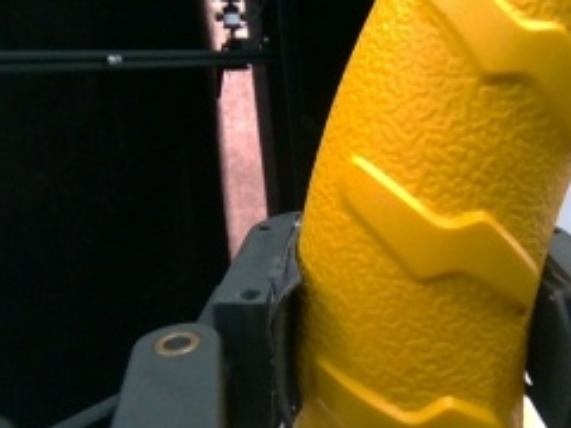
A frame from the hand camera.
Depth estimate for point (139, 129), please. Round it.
137 centimeters
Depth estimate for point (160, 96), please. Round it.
140 centimeters
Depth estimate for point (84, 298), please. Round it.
131 centimeters
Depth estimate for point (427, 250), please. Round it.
7 centimeters
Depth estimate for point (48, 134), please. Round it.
121 centimeters
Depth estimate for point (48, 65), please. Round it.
111 centimeters
